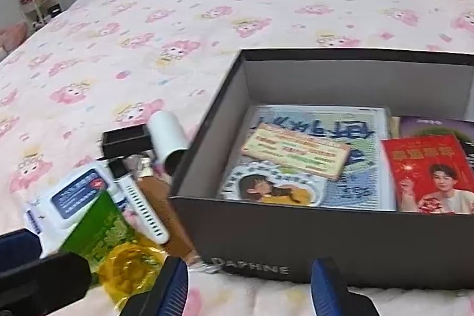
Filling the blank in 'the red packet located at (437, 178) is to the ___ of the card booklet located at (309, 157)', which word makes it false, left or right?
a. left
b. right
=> a.
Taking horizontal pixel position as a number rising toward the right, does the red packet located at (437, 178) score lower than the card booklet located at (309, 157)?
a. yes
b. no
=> b.
